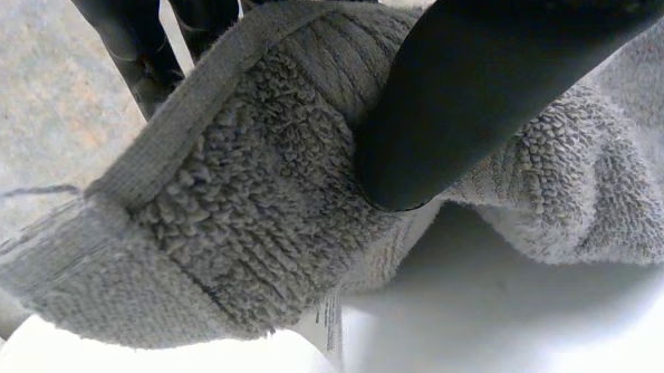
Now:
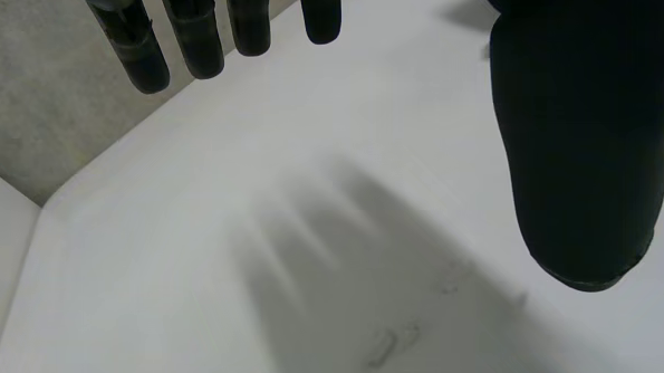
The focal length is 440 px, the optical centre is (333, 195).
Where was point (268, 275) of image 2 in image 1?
out of view
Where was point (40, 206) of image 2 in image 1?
[4, 339]
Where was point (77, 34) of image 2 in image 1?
[62, 166]
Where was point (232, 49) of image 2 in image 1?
hidden
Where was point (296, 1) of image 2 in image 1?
hidden
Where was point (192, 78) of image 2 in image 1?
hidden
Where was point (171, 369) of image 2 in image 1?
out of view
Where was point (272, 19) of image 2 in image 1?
hidden
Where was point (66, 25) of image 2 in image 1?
[52, 159]
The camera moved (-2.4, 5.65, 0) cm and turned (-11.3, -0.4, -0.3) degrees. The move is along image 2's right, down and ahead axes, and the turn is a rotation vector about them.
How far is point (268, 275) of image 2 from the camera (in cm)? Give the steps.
Match in image 1: out of view, so can't triangulate
Depth ~ 25.7 cm
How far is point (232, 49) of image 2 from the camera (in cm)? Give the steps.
Match in image 1: hidden, so can't triangulate
Depth ~ 64.8 cm
